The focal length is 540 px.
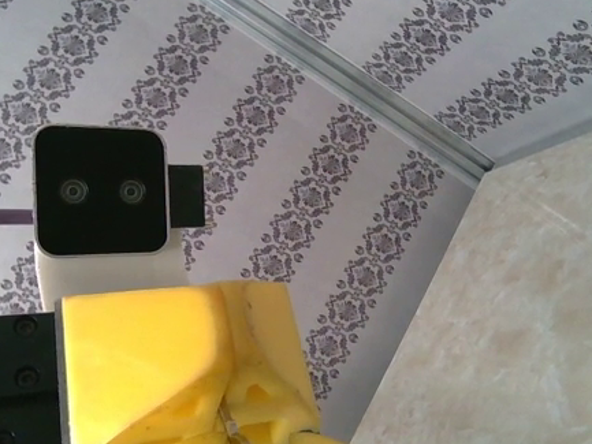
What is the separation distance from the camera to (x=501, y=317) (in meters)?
0.582

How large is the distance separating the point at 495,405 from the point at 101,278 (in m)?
0.449

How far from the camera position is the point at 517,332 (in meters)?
0.546

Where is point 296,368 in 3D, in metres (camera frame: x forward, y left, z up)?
(0.109, 0.000, -0.030)

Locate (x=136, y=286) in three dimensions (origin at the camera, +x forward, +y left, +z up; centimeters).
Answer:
(17.6, 5.4, -2.2)

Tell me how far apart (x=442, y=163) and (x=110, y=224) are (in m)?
0.769

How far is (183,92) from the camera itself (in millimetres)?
786

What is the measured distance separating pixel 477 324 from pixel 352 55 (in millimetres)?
429

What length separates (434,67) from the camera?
752 millimetres

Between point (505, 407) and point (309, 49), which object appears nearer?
point (505, 407)

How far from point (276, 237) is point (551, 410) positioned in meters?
0.440

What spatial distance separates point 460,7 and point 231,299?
636mm

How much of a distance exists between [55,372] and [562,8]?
606mm

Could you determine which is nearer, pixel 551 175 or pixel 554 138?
pixel 551 175

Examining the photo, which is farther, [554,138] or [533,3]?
[554,138]

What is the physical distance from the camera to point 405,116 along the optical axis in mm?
855

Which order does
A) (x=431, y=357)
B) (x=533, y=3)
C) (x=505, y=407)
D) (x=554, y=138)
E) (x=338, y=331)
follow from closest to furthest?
(x=505, y=407)
(x=533, y=3)
(x=431, y=357)
(x=554, y=138)
(x=338, y=331)

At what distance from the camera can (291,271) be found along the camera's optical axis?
2.592ft

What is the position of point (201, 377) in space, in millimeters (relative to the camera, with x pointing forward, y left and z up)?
(87, 16, -26)

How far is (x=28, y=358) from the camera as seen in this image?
143 millimetres

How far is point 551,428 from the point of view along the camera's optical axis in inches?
17.12

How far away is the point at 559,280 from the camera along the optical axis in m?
0.537

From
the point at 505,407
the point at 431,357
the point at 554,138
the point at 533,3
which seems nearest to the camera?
the point at 505,407
